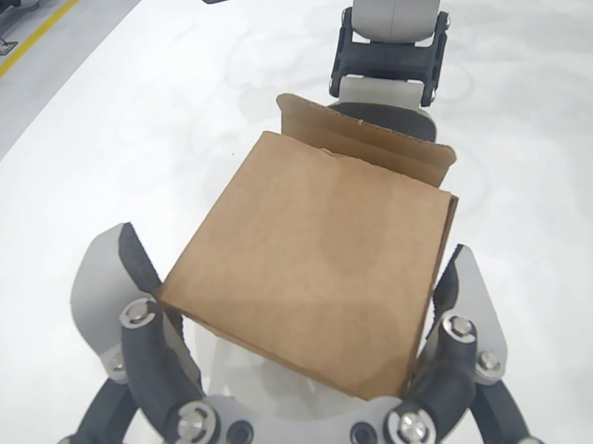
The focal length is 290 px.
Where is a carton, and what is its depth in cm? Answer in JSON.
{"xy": [316, 264], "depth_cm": 9.4}
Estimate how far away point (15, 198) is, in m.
0.204
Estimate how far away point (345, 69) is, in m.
0.138
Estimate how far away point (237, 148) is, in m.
0.224
